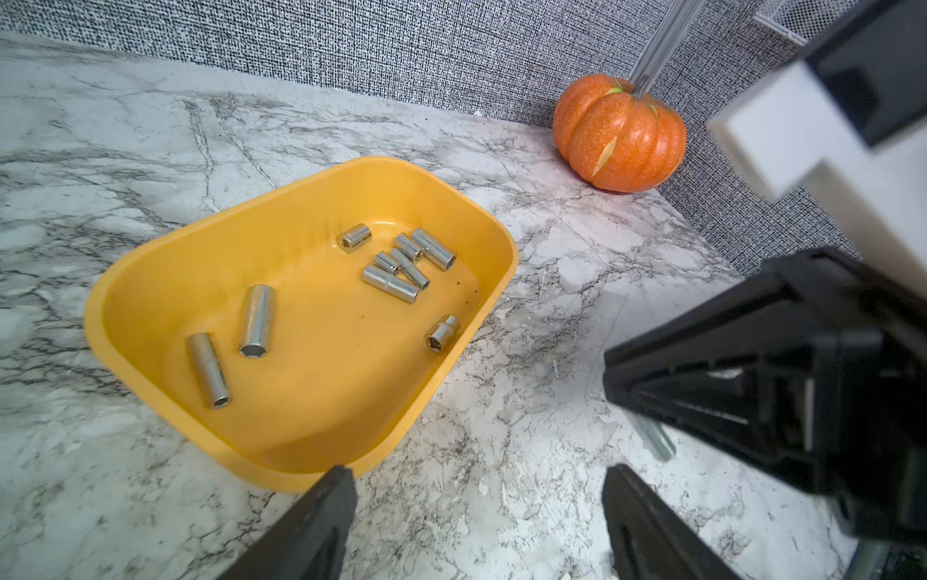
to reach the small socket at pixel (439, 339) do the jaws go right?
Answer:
no
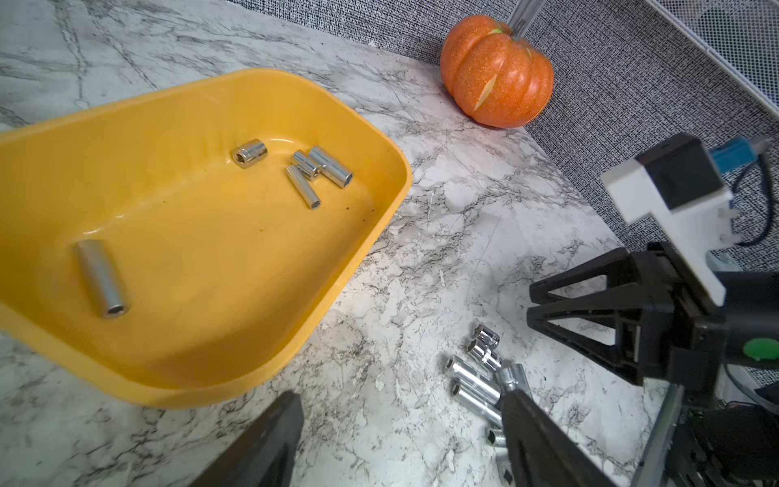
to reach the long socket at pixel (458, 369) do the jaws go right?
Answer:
yes
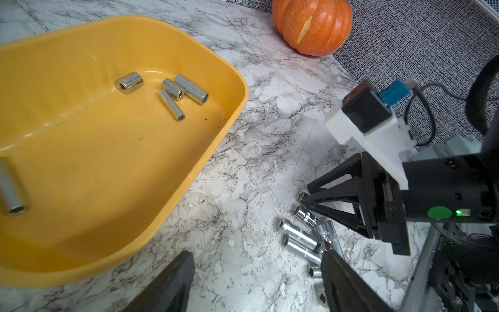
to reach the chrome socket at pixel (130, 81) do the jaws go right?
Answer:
no
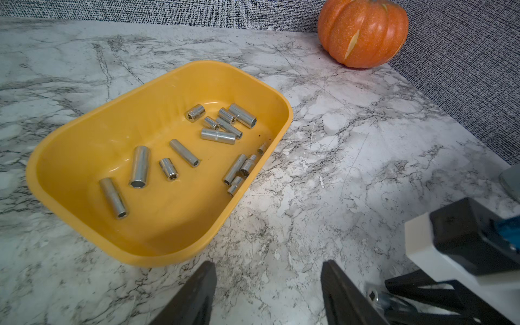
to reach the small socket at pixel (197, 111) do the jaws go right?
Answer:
no
